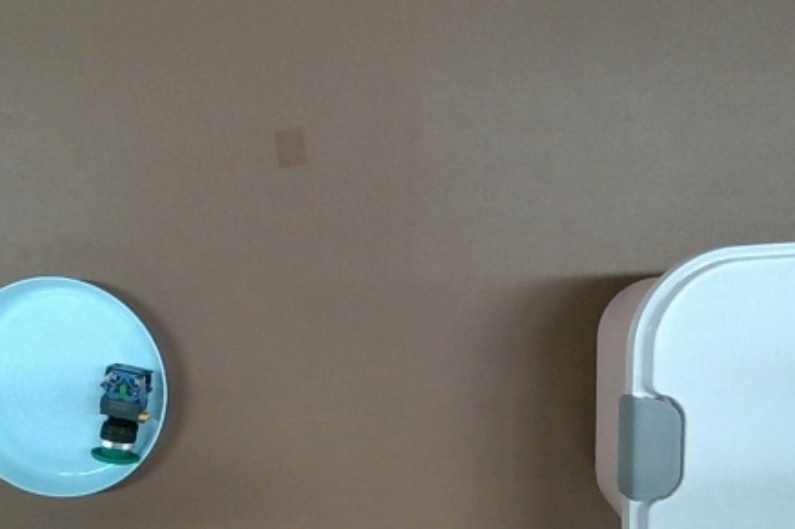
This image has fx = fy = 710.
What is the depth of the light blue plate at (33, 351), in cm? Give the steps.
Real size ≈ 18.5 cm
Opposite edges: (57, 277), (57, 495)
Size in pixels = 495 - 277 = 218 px
Distance from the camera = focal length · real size / size in pixels = 710 · 18.5 / 218 = 60.3 cm
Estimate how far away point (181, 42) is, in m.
0.559
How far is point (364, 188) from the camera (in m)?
0.567
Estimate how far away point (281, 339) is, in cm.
58.7
